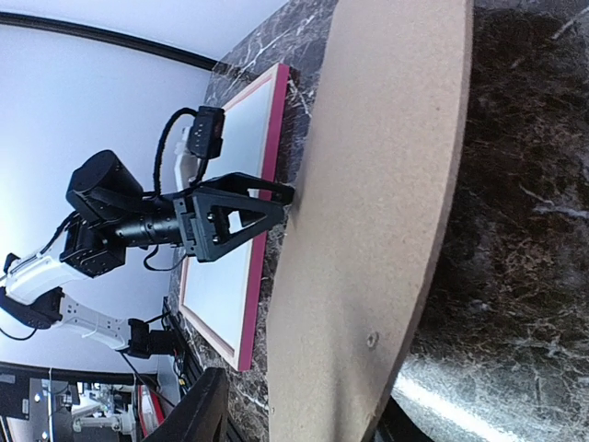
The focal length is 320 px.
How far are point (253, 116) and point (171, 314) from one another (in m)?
0.578

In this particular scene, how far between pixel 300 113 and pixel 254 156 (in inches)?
4.40

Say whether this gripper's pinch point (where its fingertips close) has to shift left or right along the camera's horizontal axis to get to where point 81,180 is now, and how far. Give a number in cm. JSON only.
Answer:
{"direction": "left", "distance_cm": 20.6}

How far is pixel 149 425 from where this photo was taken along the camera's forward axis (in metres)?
0.899

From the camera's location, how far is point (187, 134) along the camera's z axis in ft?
1.002

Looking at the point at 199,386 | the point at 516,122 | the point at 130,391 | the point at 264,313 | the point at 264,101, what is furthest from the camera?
the point at 130,391

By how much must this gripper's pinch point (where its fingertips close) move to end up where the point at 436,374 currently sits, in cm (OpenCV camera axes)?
(10.2, 5.2, 8.7)

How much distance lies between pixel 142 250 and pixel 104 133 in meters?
0.352

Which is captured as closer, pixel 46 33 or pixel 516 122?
pixel 516 122

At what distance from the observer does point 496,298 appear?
0.157m

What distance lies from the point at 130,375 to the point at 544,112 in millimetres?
1108

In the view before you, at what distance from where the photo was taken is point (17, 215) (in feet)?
2.102

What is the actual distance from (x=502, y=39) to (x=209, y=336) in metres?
0.538

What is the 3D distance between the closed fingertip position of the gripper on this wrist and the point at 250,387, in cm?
34.4

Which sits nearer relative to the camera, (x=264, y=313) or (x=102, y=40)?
(x=264, y=313)

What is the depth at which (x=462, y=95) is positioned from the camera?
0.059 m

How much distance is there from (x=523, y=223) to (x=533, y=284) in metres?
0.036

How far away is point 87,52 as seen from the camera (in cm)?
68.4

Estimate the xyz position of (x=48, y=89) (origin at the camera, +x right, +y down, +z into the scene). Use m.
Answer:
(-0.654, -0.362, 0.644)

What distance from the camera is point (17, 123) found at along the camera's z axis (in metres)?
0.612

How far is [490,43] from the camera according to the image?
17.0 cm

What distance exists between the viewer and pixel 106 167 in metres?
0.269

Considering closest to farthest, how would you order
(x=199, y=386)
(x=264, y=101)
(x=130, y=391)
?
1. (x=199, y=386)
2. (x=264, y=101)
3. (x=130, y=391)

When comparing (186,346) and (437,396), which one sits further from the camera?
(186,346)

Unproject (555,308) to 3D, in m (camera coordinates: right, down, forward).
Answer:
(0.147, 0.048, 0.124)

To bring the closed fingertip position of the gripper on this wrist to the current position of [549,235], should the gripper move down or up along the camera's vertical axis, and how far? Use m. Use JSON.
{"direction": "up", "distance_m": 0.044}

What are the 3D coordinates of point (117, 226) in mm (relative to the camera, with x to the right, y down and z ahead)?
(-192, 6, 324)
